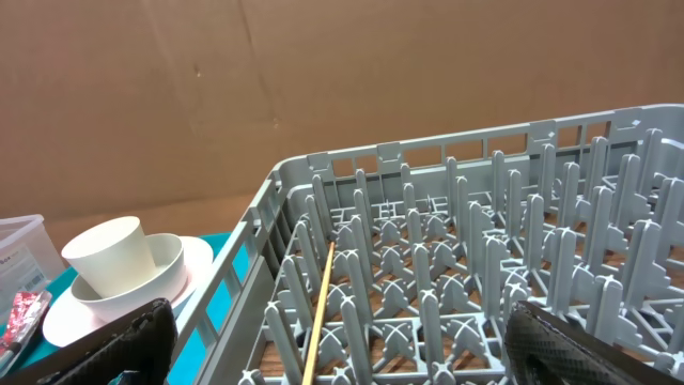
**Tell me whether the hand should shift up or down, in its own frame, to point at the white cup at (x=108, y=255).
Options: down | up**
down

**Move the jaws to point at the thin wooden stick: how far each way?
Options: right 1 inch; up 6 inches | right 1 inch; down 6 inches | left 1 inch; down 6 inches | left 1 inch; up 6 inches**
left 1 inch; down 6 inches

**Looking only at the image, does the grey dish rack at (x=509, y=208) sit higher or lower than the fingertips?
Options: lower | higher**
higher

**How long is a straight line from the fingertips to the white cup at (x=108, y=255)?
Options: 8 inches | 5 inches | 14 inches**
14 inches

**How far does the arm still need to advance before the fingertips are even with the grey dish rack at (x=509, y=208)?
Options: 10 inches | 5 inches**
10 inches

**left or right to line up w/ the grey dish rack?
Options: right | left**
right

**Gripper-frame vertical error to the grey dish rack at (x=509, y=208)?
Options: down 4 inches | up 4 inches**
down 4 inches

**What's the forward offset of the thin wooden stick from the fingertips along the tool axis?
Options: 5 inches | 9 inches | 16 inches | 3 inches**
5 inches

